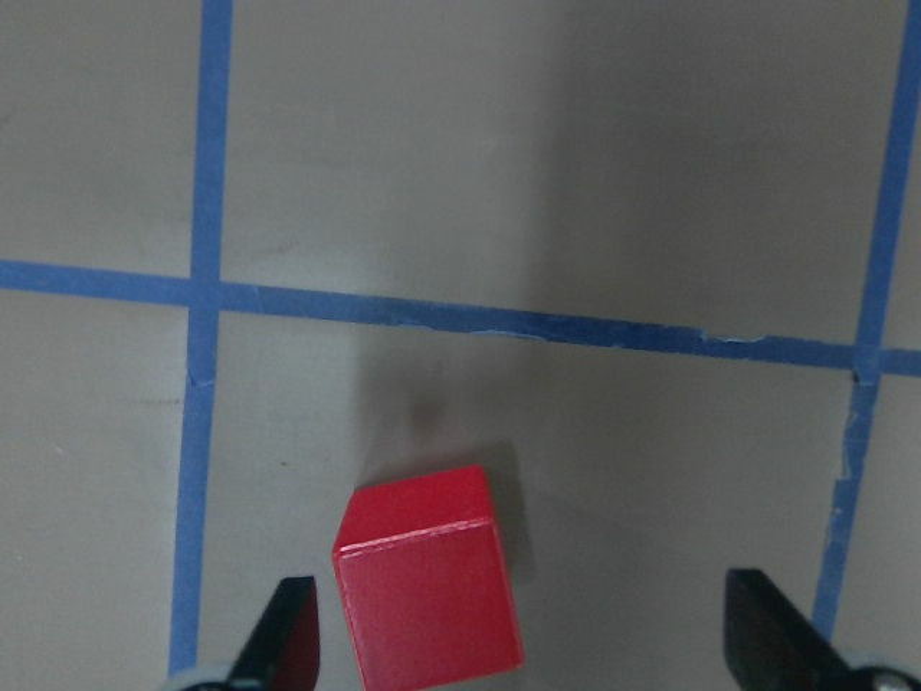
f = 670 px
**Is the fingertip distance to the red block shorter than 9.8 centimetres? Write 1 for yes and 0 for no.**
1

